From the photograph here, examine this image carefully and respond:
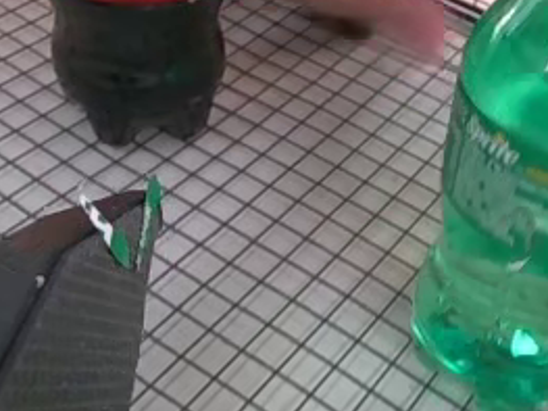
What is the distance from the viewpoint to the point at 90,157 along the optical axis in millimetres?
313

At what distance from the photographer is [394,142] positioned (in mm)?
337

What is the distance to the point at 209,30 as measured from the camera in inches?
11.41

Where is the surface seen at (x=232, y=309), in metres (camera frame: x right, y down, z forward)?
(-0.013, 0.034, 0.270)

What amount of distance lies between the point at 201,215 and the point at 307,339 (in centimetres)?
6.3

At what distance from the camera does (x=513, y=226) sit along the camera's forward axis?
188mm

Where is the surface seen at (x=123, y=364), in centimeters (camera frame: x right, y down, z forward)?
(-1.6, 1.7, 9.1)

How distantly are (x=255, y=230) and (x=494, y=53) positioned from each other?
135mm

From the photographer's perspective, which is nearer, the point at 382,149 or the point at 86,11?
the point at 86,11

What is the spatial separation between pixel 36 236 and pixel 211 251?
20.4 cm

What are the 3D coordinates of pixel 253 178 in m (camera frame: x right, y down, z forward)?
(-0.007, -0.010, 0.314)

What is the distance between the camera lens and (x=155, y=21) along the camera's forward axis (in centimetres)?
27.0

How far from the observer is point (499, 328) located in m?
0.21

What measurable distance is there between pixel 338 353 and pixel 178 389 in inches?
1.98

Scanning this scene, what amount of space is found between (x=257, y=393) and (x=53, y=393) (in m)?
0.18

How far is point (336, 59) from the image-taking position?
37.2 cm

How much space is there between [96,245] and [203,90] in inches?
8.84

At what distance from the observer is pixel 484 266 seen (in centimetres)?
20.3

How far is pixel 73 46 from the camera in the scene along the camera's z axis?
276 mm
